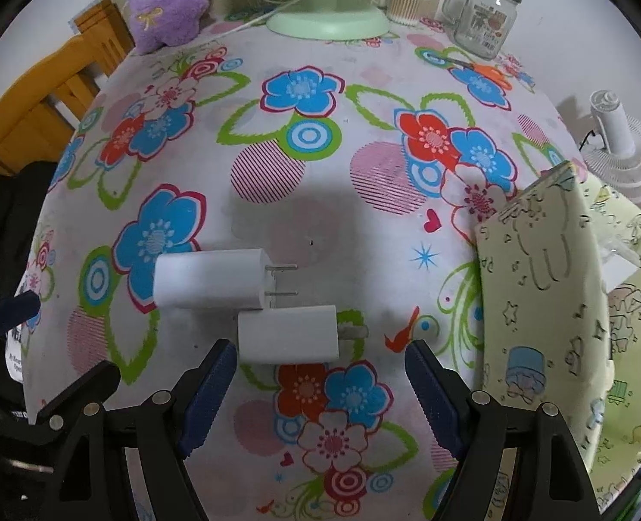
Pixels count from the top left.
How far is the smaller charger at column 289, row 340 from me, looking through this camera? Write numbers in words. Eleven centimetres
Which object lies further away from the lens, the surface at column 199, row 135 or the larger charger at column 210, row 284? The surface at column 199, row 135
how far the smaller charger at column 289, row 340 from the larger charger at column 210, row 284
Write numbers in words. Four centimetres
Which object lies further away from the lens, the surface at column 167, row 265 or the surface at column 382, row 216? The surface at column 382, row 216
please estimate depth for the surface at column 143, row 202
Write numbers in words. Eighteen centimetres
